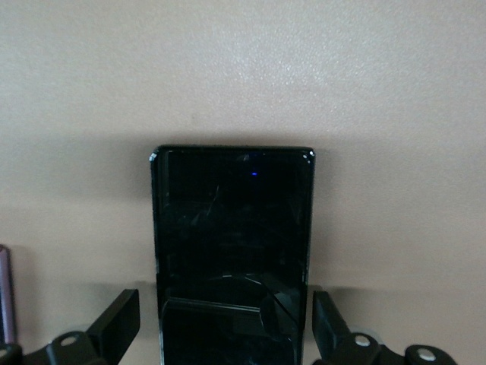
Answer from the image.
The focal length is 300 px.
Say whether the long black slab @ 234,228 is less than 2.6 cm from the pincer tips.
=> no
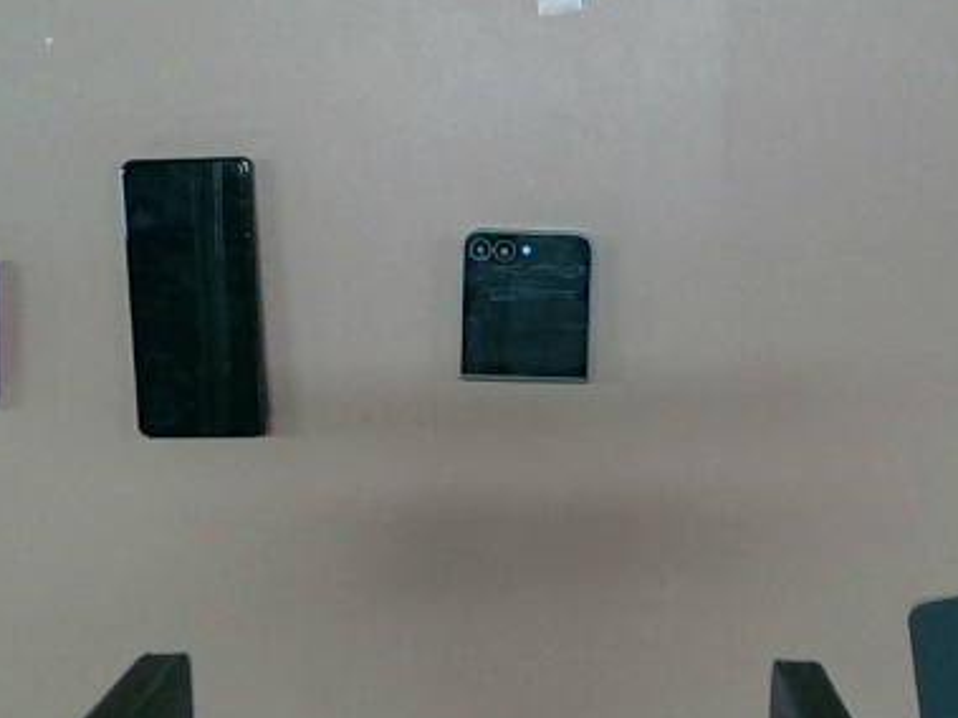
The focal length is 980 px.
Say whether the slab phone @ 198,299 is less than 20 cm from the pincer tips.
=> no
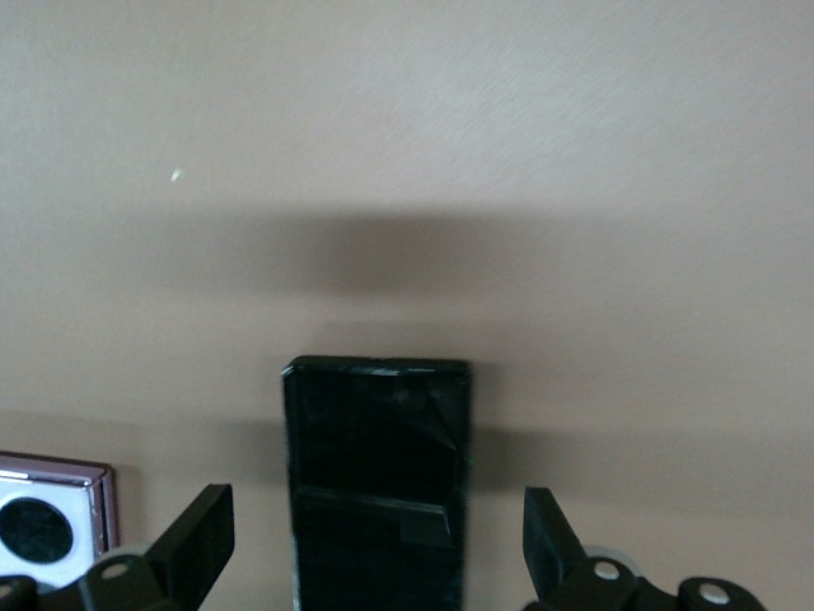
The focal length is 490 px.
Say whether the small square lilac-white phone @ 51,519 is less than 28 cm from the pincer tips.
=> yes
